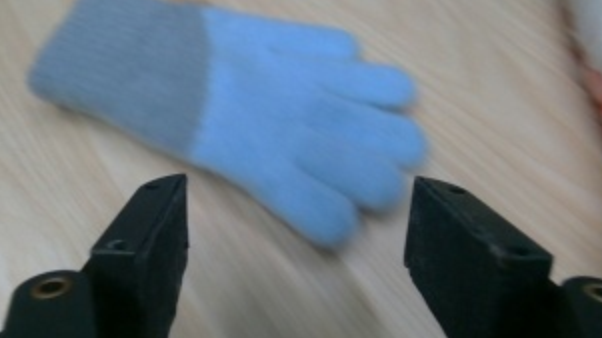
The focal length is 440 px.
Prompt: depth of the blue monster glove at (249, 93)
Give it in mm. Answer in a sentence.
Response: The blue monster glove at (249, 93) sits 145 mm from the camera.

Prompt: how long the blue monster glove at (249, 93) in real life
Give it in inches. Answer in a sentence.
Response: The overall length of the blue monster glove at (249, 93) works out to 5.0 in.

